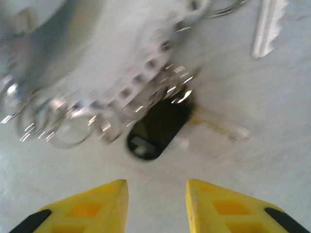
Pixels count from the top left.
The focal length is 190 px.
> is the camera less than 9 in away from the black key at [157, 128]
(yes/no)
Yes.
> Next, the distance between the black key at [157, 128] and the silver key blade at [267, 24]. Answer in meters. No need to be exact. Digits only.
0.07
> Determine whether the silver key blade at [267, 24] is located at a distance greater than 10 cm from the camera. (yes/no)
No.
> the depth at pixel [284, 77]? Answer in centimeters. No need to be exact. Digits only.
8
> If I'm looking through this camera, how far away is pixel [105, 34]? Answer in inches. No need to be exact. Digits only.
4
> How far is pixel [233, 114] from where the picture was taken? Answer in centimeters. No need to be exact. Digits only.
10
